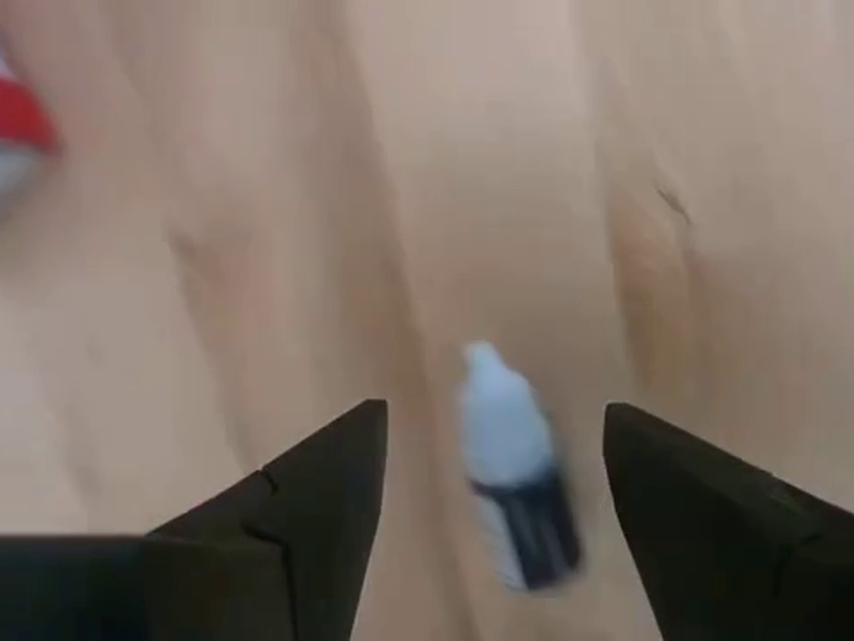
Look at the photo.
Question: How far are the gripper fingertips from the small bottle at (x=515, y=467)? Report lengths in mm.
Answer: 14mm

